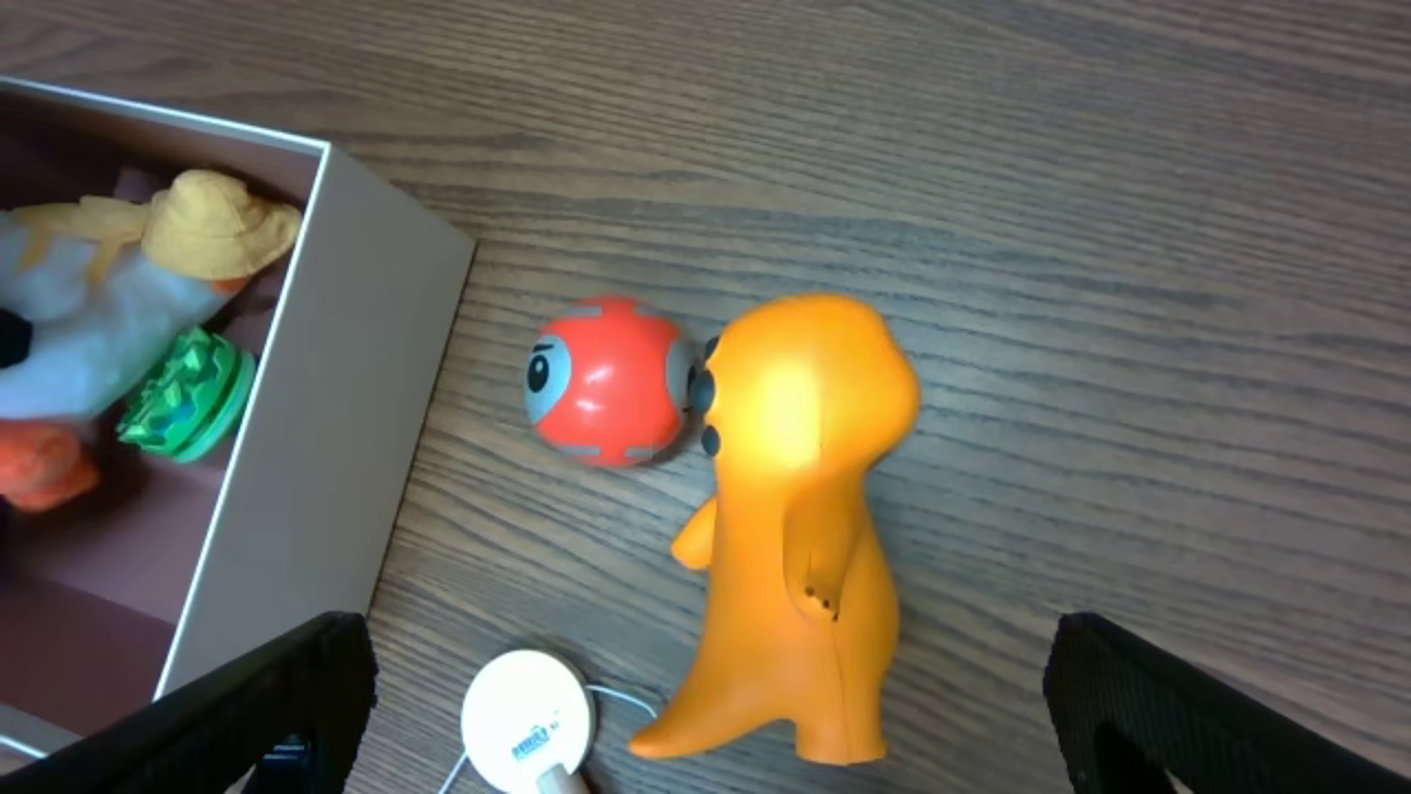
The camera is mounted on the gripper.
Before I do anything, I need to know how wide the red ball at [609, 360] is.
5.2 cm
